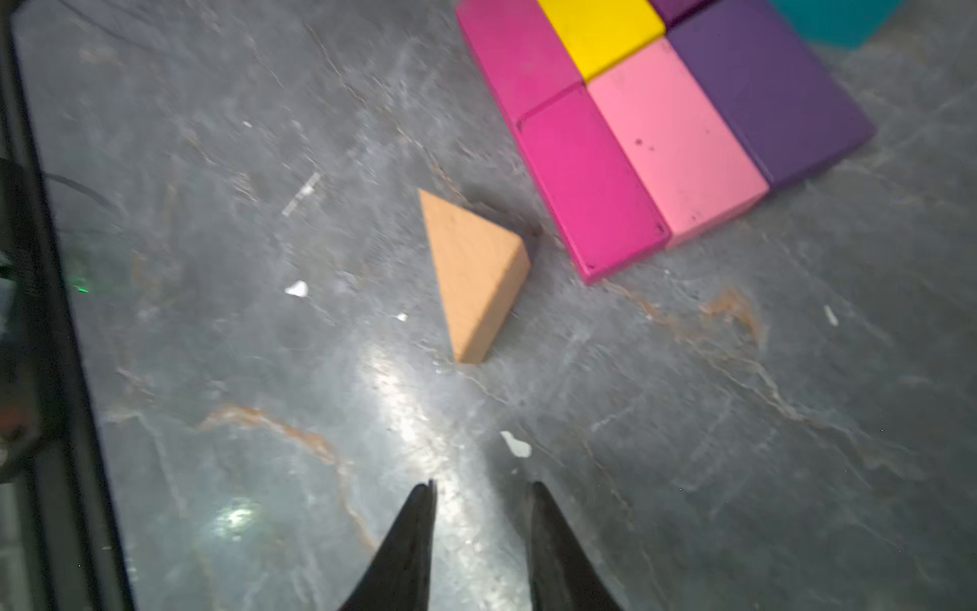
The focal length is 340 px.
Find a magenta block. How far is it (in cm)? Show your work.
Pixel: (517, 49)
Edges: (481, 70), (553, 29)
Size in pixels = sqrt((553 - 481)^2 + (70 - 29)^2) = 83 px
Physical size ≈ 3.0 cm
Distance = focal length * physical size / size in pixels = 340 * 3.0 / 83 = 12.3 cm
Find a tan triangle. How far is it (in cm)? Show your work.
Pixel: (480, 255)
Edges: (438, 279), (528, 260)
Size in pixels = sqrt((528 - 438)^2 + (279 - 260)^2) = 92 px
Physical size ≈ 3.0 cm
Distance = focal length * physical size / size in pixels = 340 * 3.0 / 92 = 11.1 cm
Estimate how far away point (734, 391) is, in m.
0.107
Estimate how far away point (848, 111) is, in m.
0.099
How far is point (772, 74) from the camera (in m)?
0.106
